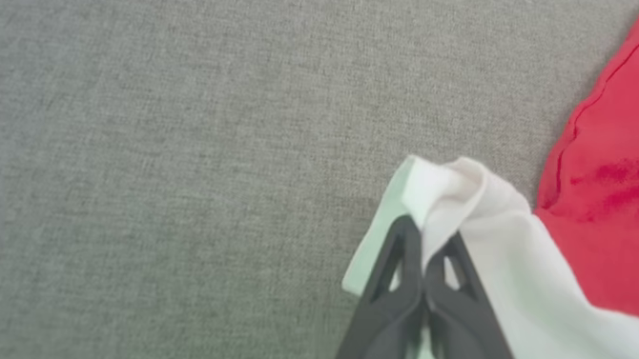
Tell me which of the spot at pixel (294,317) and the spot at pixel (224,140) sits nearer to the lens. the spot at pixel (294,317)
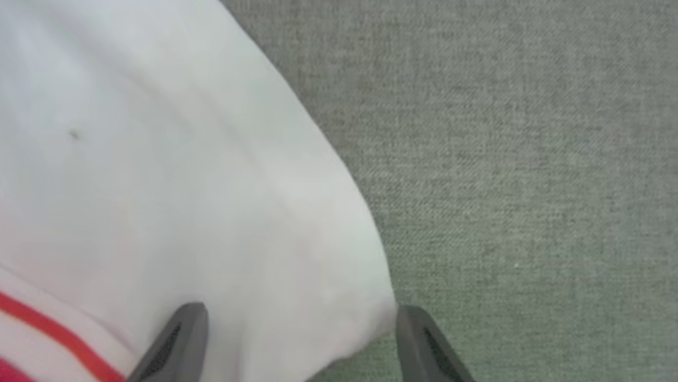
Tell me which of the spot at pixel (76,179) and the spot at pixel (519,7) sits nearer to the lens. the spot at pixel (76,179)
